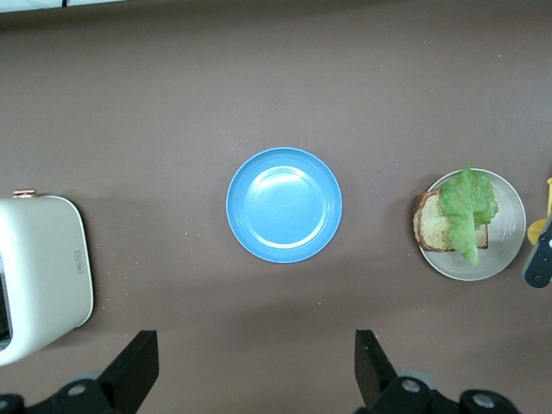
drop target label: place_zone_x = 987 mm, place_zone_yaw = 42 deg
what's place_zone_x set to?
place_zone_x is 987 mm.
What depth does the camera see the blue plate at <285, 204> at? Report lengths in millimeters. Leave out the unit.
591
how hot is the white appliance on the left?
I can't tell its temperature from a photo.
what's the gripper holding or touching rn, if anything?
Nothing that I can see.
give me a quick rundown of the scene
A grey-brown surface seen from above, with a blue plate near the middle and a white rounded appliance that looks like a toaster at the left edge. On the right is a pale plate with a slice of bread and a green leaf on it, and something dark and yellow is cut off at the right edge. Black gripper or arm parts show along the bottom.
